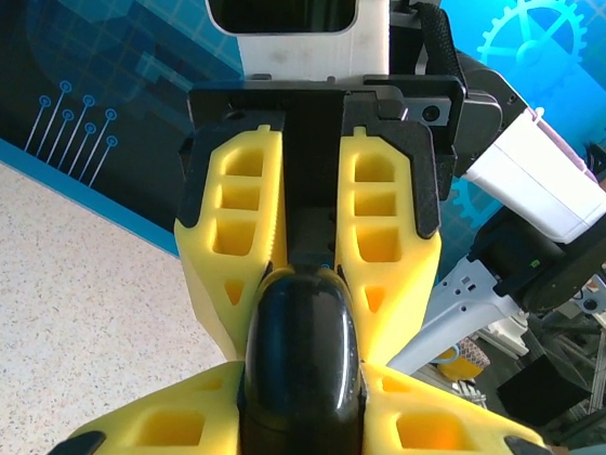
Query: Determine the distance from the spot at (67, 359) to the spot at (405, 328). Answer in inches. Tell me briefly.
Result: Around 18 inches, point to point.
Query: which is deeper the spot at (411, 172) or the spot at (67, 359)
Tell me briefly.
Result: The spot at (67, 359), it's more distant.
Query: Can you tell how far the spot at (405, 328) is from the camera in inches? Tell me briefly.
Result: Around 4 inches.
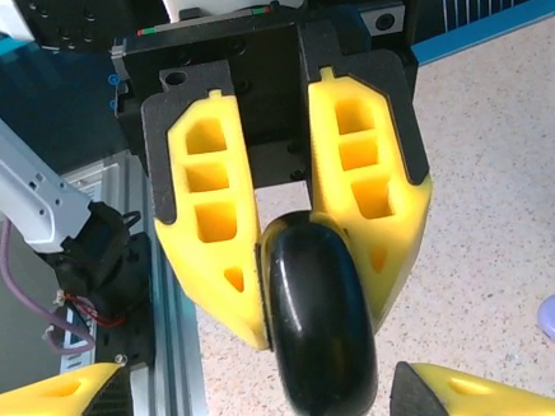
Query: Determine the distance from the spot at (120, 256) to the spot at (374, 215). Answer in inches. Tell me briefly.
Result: Around 19 inches, point to point.
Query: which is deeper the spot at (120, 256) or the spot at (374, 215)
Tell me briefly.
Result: The spot at (120, 256), it's more distant.
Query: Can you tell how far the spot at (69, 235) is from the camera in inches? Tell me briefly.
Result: Around 19 inches.
